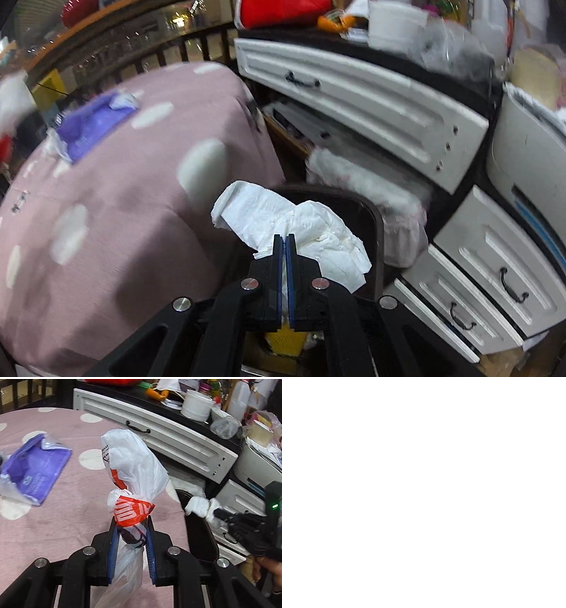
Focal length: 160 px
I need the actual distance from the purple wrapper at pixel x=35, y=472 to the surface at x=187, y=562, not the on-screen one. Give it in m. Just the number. 0.28
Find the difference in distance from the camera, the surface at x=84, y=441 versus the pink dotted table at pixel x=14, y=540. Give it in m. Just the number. 0.18
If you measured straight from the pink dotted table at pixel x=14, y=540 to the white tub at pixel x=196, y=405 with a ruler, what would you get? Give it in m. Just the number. 0.62
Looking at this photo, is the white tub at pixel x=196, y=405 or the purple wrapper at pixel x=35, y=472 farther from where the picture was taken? white tub
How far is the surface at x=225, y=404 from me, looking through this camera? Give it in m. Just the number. 0.55
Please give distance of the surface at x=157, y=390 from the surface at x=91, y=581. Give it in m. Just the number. 0.70
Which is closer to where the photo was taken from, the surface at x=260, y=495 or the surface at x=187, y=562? surface at x=187, y=562
